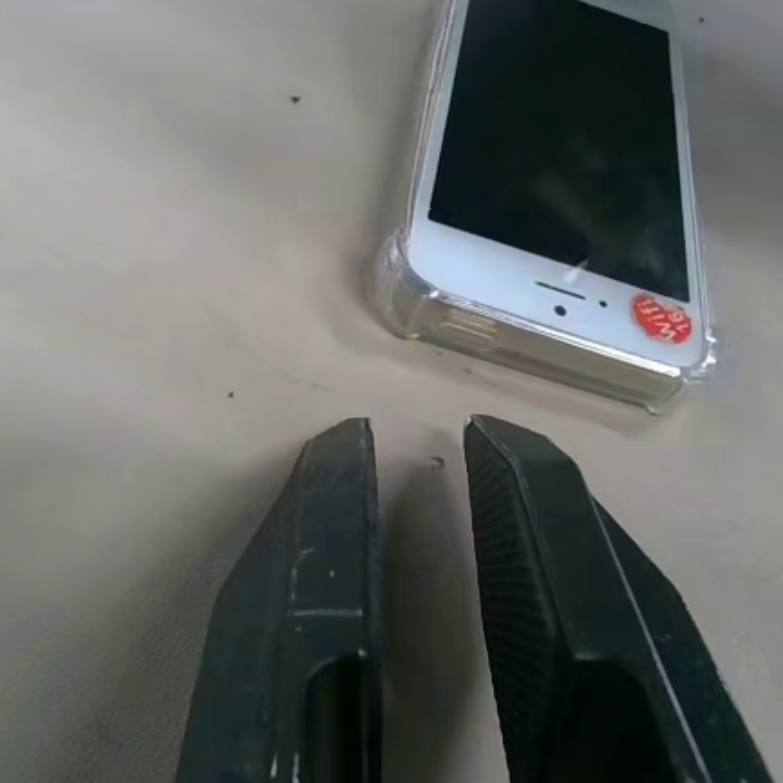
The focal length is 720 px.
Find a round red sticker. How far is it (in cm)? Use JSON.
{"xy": [664, 320], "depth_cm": 12.0}
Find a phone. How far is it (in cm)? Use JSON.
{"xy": [550, 230], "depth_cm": 12.4}
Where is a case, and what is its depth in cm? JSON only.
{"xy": [418, 311], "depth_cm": 11.3}
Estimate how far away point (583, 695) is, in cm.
6.1
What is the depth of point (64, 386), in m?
0.098
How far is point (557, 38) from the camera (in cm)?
15.4
